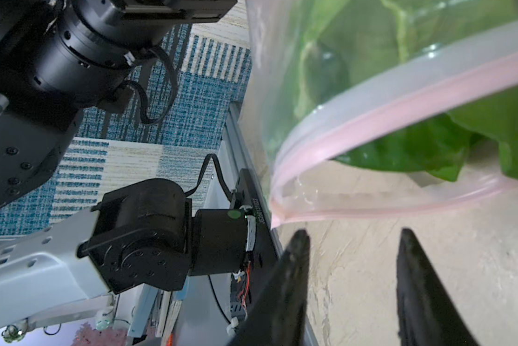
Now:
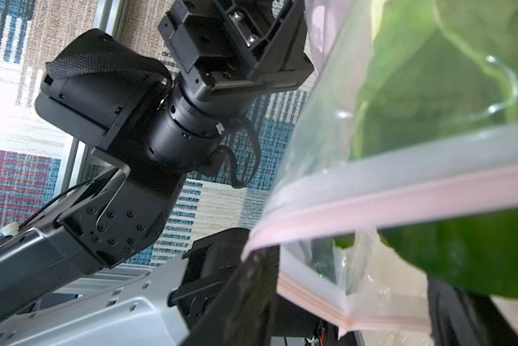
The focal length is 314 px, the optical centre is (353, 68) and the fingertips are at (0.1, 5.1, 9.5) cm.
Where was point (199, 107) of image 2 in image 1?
[102, 33]
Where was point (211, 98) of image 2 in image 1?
[121, 22]
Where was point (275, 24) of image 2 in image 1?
out of view
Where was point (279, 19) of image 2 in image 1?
out of view
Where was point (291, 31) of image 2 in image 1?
out of view
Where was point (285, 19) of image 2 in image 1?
out of view
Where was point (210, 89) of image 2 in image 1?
[121, 11]
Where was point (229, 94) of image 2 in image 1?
[142, 20]
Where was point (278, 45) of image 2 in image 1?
out of view
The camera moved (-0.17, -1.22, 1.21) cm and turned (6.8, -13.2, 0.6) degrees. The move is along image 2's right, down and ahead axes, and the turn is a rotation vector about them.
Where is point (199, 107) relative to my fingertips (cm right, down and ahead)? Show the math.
In image 1: (102, 33)
Lens distortion: small, but non-square pixels can throw off triangulation
Estimated depth ≈ 23.4 cm
Right of the camera ≈ -11.5 cm
Down from the camera ≈ 2.7 cm
Offset = (right, down, depth) - fingertips = (-11.5, 2.7, 23.4) - (0.1, 5.1, 9.5) = (-11.6, -2.4, 13.9) cm
If I closed now, would that point be between the fingertips? no
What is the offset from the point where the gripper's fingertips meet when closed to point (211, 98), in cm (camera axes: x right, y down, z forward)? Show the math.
In image 1: (121, 22)
Lens distortion: small, but non-square pixels can throw off triangulation
Estimated depth ≈ 21.1 cm
Right of the camera ≈ -9.6 cm
Down from the camera ≈ 1.8 cm
Offset = (right, down, depth) - fingertips = (-9.6, 1.8, 21.1) - (0.1, 5.1, 9.5) = (-9.7, -3.3, 11.6) cm
If I closed now, would that point be between the fingertips? no
